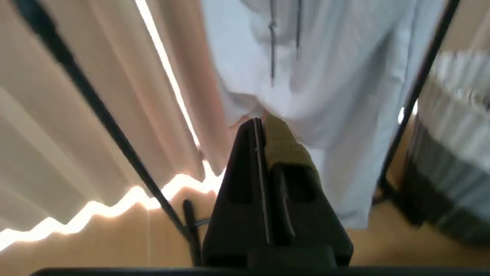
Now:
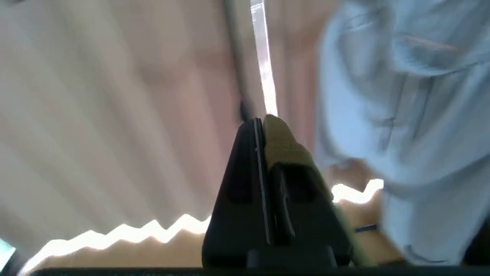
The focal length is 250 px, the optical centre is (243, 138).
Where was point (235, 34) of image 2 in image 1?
out of view
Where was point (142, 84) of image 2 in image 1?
out of view
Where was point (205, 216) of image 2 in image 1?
[113, 200]
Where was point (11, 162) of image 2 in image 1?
out of view
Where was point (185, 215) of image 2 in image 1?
[91, 202]
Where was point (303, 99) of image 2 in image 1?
[195, 33]
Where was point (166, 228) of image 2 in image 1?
[66, 221]
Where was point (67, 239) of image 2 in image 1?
out of view
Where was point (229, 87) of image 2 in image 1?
[77, 15]
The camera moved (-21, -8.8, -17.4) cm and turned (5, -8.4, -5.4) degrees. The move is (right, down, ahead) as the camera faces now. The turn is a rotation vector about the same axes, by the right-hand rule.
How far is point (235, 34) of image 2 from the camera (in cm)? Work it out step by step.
Same point in image 1: out of view, so can't triangulate
Depth by eye ≈ 67.1 cm
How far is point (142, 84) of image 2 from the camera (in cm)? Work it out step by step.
Same point in image 1: out of view, so can't triangulate
Depth by eye ≈ 73.9 cm
